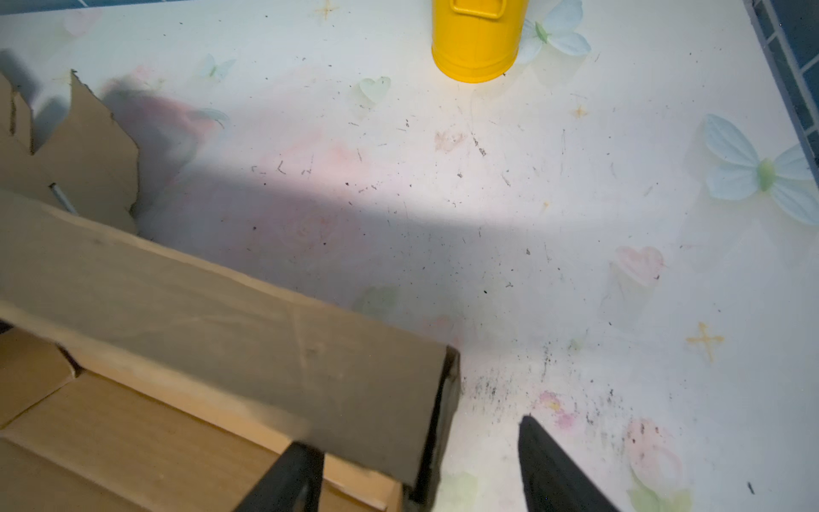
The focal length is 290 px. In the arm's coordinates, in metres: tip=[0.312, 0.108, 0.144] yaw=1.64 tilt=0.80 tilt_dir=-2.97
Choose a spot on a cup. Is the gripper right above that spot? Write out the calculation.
Cup: at (474, 39)
Where the gripper would land: (431, 399)
Error right in the image ≈ 0.048 m
Error up in the image ≈ 0.286 m
Image right, in the arm's axes = (cos(yaw), sin(yaw)) = (cos(1.64), sin(1.64)) = (-0.069, 0.998)
Image up, in the arm's axes = (-sin(yaw), cos(yaw)) = (-0.998, -0.069)
Move = error right · image right + error up · image up = 0.048 · (-0.069, 0.998) + 0.286 · (-0.998, -0.069) = (-0.289, 0.028) m
Goal = tip + move = (0.312, 0.108) + (-0.289, 0.028) = (0.023, 0.136) m
Length of the move = √((-0.289)² + 0.028²) = 0.290 m
Lined up (within 0.02 m)? 0.290 ≥ 0.02, so no
